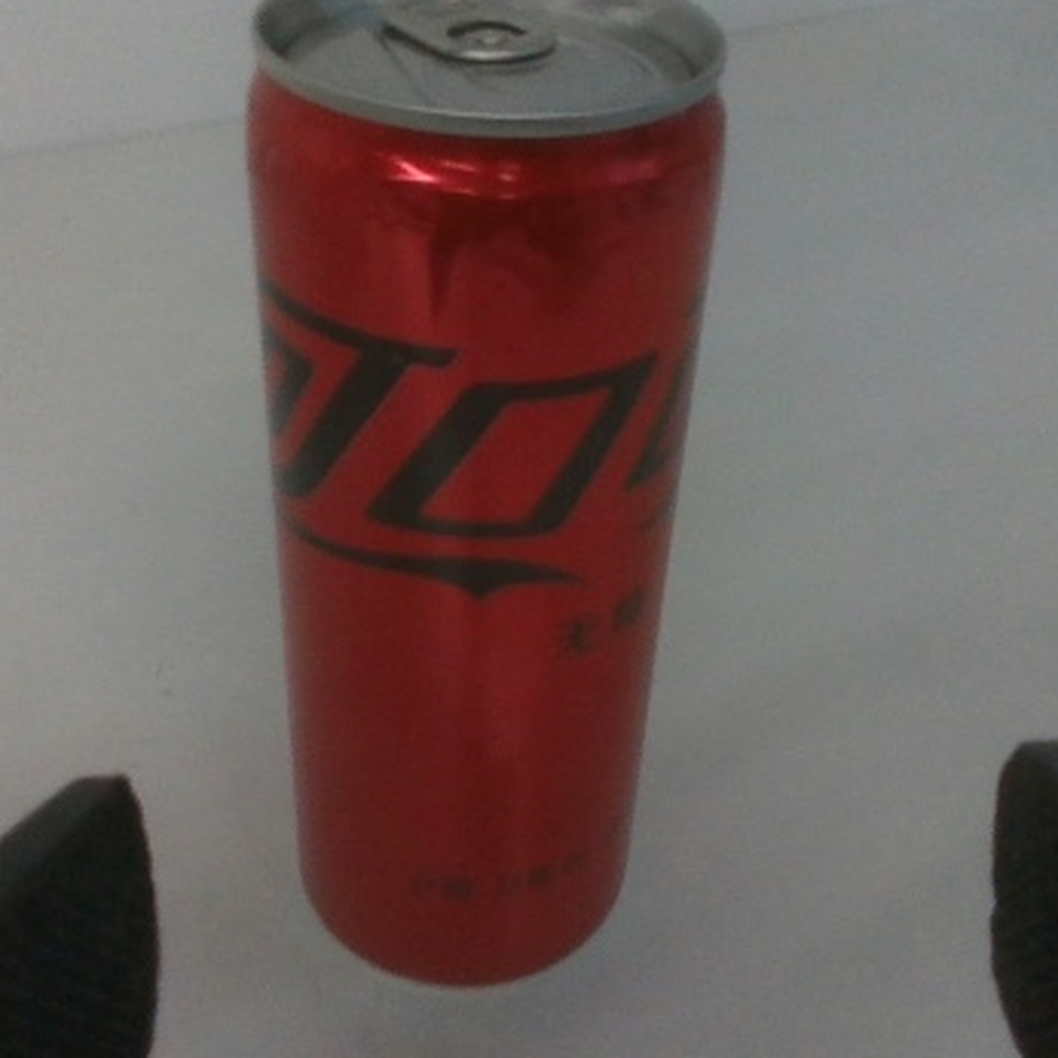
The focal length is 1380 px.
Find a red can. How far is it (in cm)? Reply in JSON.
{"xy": [484, 460], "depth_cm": 15.7}
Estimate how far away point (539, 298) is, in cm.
14.5
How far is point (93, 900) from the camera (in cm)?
10.2
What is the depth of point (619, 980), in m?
0.231
